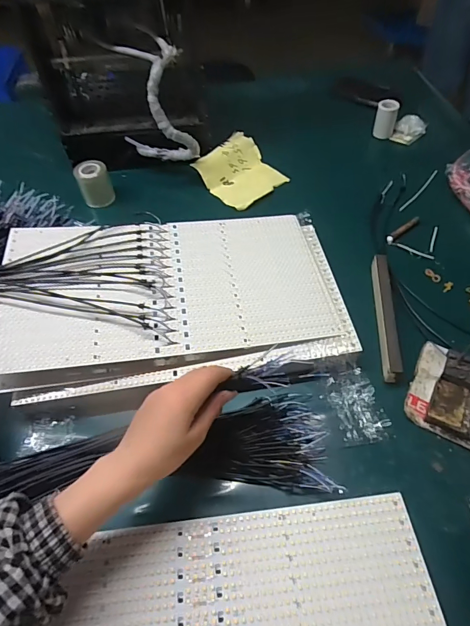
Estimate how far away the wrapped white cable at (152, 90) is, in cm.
66.4
